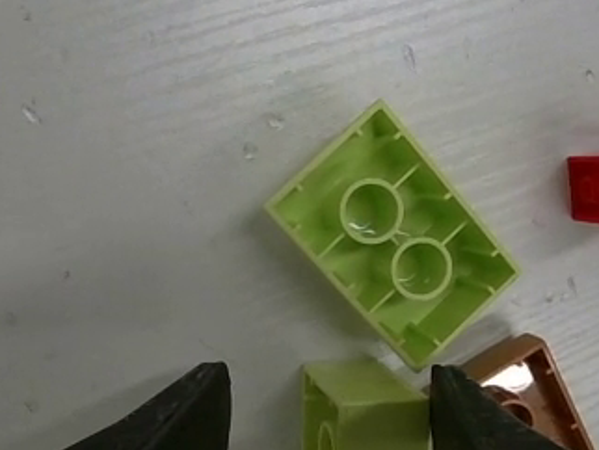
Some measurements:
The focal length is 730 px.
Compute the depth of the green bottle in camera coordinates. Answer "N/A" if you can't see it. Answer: N/A
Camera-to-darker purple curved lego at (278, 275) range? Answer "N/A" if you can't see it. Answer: N/A
